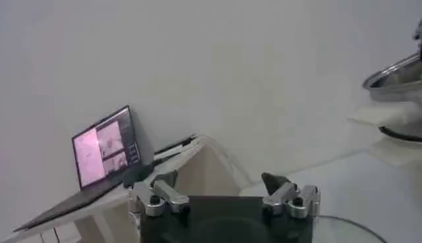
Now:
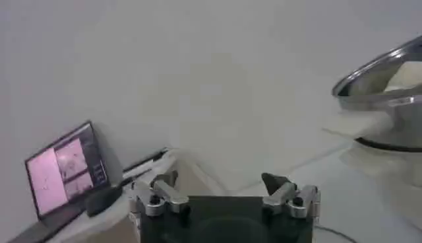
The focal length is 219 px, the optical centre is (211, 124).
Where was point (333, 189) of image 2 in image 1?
[359, 185]
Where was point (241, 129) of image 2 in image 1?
[269, 121]
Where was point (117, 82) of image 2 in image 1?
[154, 71]
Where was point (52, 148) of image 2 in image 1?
[94, 129]
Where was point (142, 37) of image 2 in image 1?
[180, 29]
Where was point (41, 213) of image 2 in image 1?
[82, 184]
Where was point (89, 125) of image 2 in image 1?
[127, 109]
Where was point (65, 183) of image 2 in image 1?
[104, 160]
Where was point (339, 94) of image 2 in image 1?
[370, 86]
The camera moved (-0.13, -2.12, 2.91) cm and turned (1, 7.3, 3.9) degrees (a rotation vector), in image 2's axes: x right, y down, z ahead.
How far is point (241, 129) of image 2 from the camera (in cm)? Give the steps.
In image 1: (269, 121)
Lens distortion: small
With the camera's turn undone = (269, 121) rotated by (-1, -7.3, -3.9) degrees = (240, 122)
Parallax in y = 122 − 129 = -7 px, too small to triangulate
Estimated depth ≈ 67.7 cm
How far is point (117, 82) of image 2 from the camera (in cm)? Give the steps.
In image 1: (154, 71)
Lens distortion: small
With the camera's turn undone = (154, 71) rotated by (-1, -7.3, -3.9) degrees = (120, 78)
Parallax in y = 78 − 82 = -4 px, too small to triangulate
Estimated depth ≈ 75.6 cm
